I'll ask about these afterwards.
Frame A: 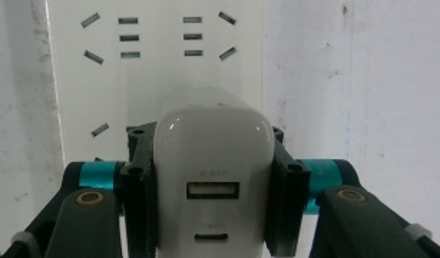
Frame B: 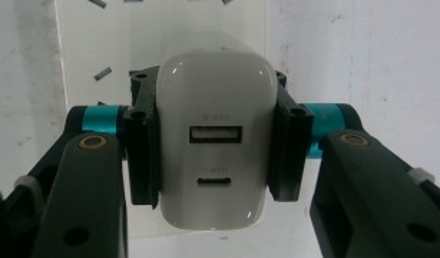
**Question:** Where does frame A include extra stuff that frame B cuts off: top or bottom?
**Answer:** top

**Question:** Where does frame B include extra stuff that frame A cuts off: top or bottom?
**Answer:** bottom

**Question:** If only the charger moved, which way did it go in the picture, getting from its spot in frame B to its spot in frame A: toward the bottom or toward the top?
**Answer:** toward the bottom

